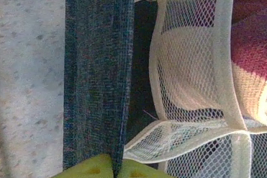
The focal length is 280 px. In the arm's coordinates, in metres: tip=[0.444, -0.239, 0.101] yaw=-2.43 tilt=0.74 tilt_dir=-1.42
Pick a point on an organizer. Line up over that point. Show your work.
Organizer: pixel (101, 27)
Going straight down, the gripper lands at: (70, 151)
Offset right in the picture ≈ -0.003 m
Offset up in the picture ≈ 0.050 m
Picture right, in the arm's axes = (cos(yaw), sin(yaw)) = (cos(-2.43), sin(-2.43)) = (-0.757, -0.653)
Picture up, in the arm's axes = (-sin(yaw), cos(yaw)) = (0.653, -0.757)
Move = offset right × picture right + offset up × picture up = -0.003 × (-0.757, -0.653) + 0.050 × (0.653, -0.757) = (0.035, -0.036) m
New position = tip + move = (0.444, -0.239) + (0.035, -0.036) = (0.479, -0.275) m
Length of the move = √(0.035² + (-0.036)²) = 0.050 m
Lined up already (within 0.02 m)? 0.050 ≥ 0.02, so no
